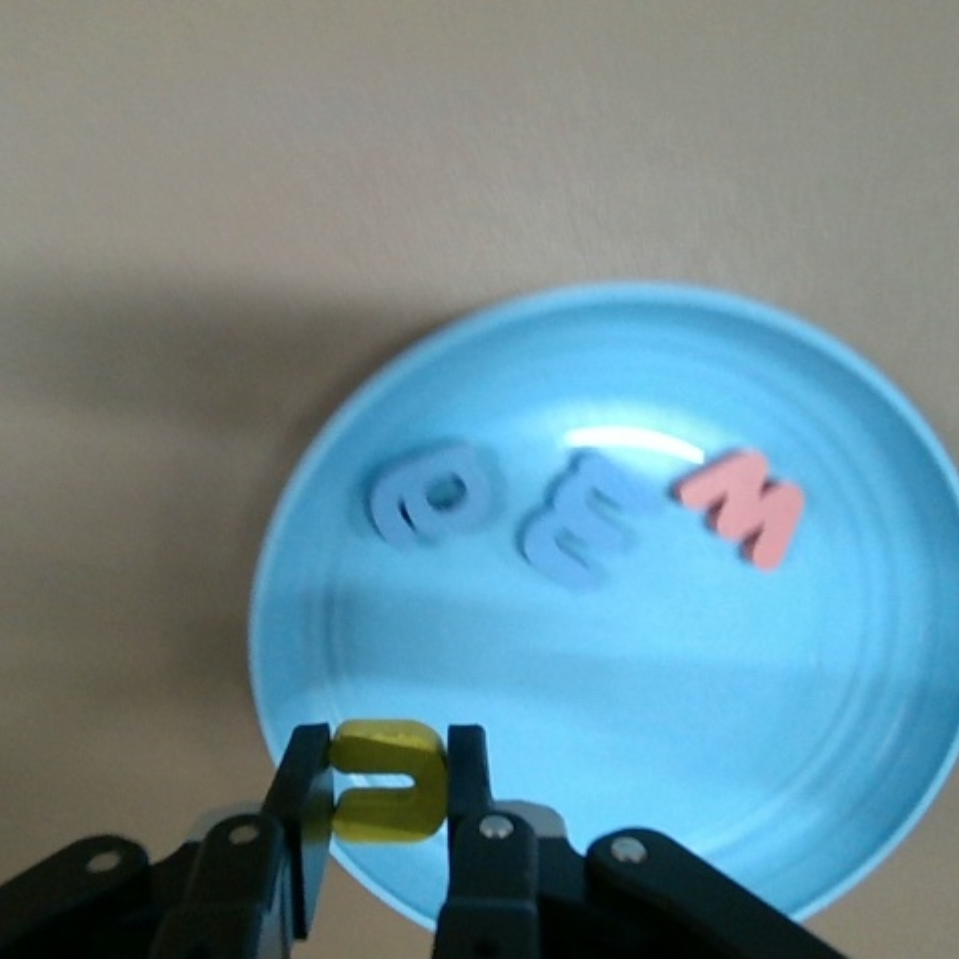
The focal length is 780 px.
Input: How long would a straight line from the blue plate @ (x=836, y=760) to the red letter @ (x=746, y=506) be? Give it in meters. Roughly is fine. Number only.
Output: 0.08
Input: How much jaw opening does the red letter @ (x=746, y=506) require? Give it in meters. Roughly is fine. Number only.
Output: 0.02
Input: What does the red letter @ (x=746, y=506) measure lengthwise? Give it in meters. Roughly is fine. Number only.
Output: 0.03
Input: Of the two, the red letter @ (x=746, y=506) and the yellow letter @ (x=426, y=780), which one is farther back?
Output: red letter
